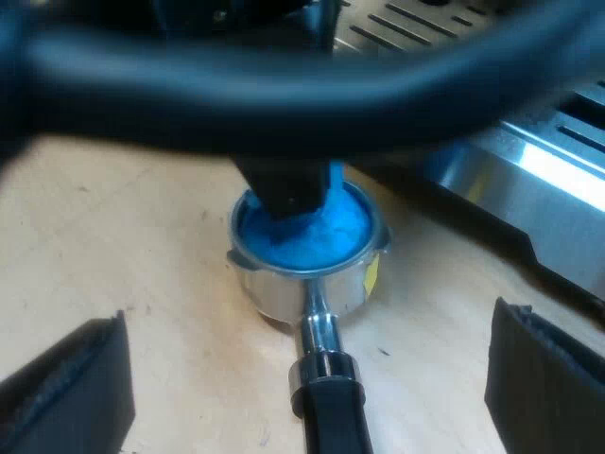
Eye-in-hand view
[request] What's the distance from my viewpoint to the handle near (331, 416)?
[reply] 19.3 centimetres.
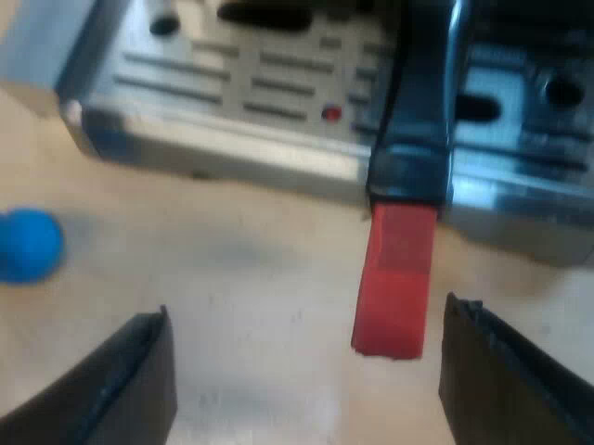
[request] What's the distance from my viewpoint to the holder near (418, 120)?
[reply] 19.0 centimetres.
